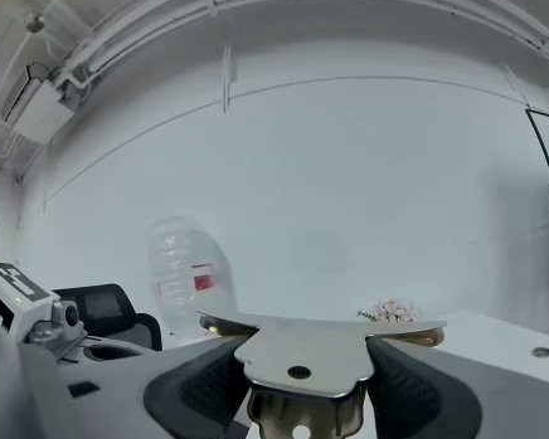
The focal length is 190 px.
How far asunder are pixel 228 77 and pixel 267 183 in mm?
914

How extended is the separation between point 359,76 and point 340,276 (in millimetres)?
1234

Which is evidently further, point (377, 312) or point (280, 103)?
point (280, 103)

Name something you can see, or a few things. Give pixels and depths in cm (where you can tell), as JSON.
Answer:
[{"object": "clear water bottle", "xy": [184, 268]}, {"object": "white desk", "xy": [506, 338]}, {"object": "black office chair", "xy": [105, 300]}, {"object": "flat steel utensil", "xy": [299, 367], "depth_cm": 6.2}]

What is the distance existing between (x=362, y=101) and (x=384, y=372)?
127.8 cm

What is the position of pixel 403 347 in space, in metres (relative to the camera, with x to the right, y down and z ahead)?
(0.052, 0.053, 0.057)

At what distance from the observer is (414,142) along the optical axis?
33.45 inches

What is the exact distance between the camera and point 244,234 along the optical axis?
0.947 m

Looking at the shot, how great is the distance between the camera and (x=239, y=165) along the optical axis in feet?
3.406

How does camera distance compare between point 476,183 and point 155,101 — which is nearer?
point 476,183

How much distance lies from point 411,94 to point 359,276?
3.823 feet

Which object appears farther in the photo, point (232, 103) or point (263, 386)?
point (232, 103)

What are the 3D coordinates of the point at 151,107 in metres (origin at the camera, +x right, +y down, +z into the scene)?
(-0.997, -0.904, 1.356)

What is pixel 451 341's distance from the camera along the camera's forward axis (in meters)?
0.396

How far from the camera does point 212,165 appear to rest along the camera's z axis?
42.56 inches

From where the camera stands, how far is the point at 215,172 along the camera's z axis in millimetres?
1064

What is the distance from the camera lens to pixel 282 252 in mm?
885

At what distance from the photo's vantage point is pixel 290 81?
110.5cm
